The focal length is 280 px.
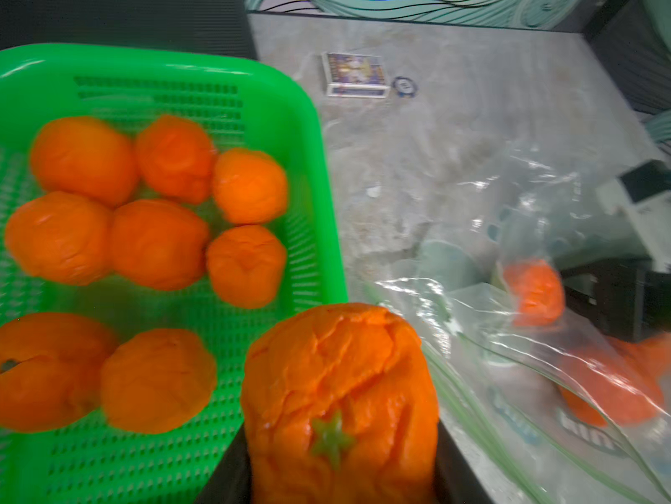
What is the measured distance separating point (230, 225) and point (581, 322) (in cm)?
35.8

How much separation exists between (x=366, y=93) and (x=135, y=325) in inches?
14.89

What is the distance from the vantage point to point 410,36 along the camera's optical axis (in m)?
0.47

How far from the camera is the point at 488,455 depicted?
0.858 feet

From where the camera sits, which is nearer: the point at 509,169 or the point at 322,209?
the point at 322,209

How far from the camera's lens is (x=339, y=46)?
424 mm

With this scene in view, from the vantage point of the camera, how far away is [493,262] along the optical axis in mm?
336

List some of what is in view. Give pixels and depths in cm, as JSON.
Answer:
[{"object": "orange", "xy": [337, 374], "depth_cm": 7.2}, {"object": "green basket", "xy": [113, 56], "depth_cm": 21.9}]

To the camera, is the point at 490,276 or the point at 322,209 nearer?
the point at 322,209

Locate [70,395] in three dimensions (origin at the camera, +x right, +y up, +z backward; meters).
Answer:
(-0.162, -0.082, -0.172)

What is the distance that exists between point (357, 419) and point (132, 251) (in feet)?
0.68

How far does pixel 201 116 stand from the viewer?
26.9cm

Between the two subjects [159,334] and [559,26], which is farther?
[559,26]

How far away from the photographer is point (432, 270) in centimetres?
31.8

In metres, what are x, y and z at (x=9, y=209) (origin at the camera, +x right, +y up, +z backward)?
(-0.248, 0.030, -0.216)

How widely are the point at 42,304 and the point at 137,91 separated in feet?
0.59

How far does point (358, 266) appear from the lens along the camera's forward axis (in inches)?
12.03

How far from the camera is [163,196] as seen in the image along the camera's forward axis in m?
0.25
